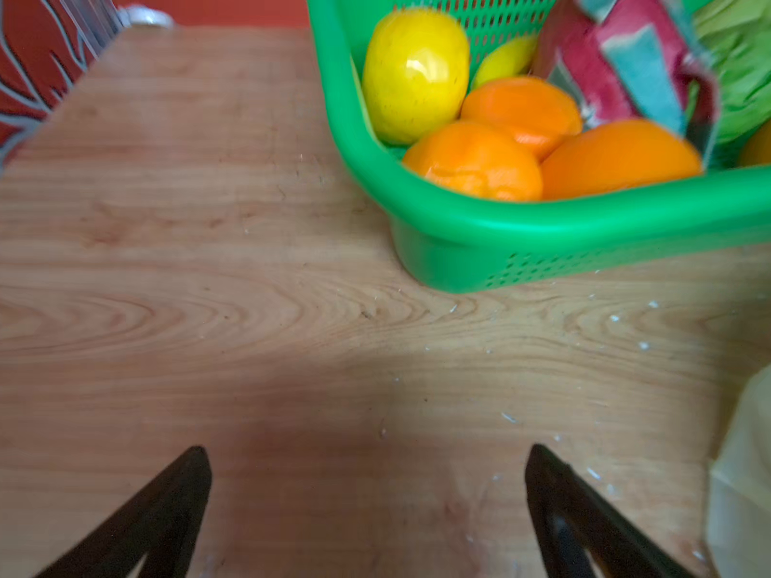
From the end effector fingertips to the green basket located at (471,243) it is 7 centimetres.
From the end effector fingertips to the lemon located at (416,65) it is 20 centimetres.
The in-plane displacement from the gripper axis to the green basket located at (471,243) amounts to 3 centimetres to the right and 5 centimetres up.
